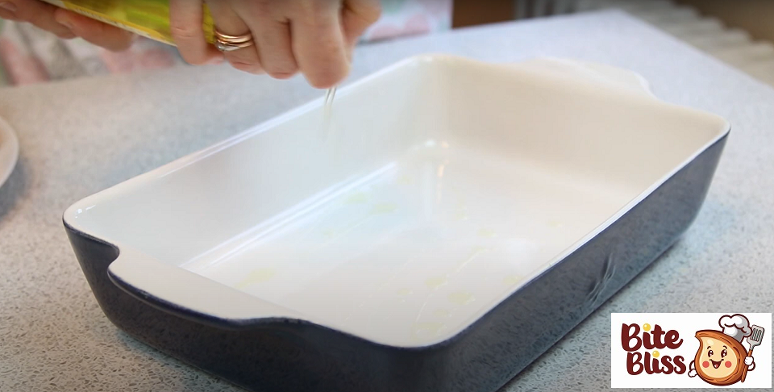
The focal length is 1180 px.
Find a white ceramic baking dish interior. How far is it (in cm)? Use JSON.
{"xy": [398, 195], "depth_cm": 71.9}
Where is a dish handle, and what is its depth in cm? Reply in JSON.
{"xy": [188, 293], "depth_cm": 51.5}
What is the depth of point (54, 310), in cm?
60.8
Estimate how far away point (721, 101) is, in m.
0.845
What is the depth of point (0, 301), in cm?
61.3
